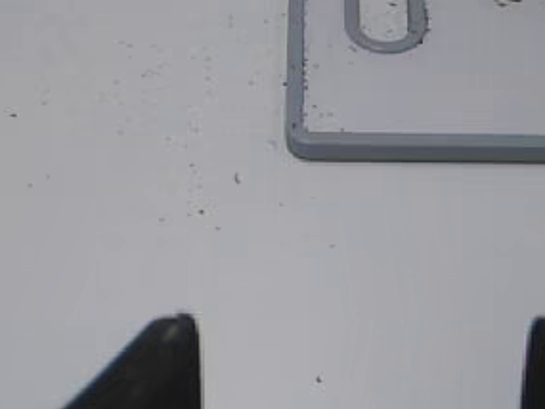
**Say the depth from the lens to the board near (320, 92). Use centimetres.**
42.7 centimetres.

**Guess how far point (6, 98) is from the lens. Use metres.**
0.437 metres.

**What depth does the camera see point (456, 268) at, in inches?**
14.8 inches.

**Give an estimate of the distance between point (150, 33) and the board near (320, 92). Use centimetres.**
9.3 centimetres.

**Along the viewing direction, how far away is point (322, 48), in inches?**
17.4 inches.

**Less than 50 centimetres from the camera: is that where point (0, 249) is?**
Yep.

